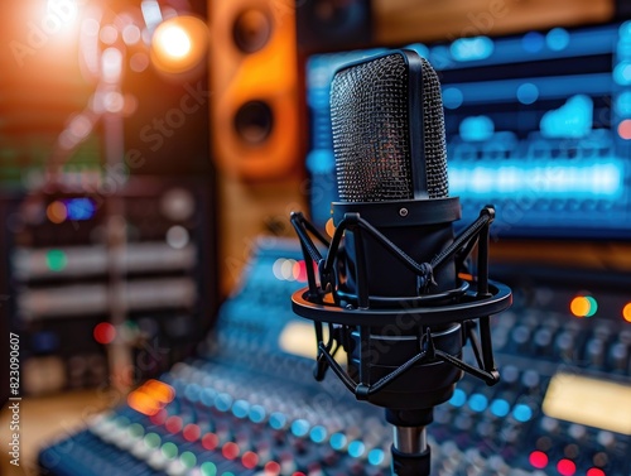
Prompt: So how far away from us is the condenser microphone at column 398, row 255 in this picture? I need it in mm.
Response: Somewhere near 437 mm.

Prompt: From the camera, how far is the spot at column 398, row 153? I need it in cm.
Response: I'd say 44.7 cm.

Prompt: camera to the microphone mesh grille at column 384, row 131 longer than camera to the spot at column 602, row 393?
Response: No.

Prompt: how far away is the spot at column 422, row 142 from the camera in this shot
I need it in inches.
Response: Maybe 17.5 in.

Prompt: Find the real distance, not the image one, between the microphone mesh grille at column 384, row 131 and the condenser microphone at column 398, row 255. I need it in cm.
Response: Around 5.9 cm.

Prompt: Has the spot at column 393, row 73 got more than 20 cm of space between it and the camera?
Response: Yes.

